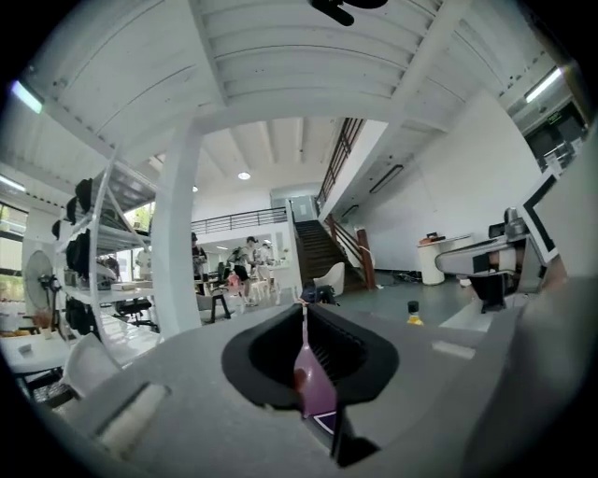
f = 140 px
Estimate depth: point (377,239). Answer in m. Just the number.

4.18

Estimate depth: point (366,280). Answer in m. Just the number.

2.76

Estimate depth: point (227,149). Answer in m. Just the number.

4.95

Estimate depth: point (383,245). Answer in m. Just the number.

3.92

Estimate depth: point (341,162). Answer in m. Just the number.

3.34

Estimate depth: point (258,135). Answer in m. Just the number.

4.80

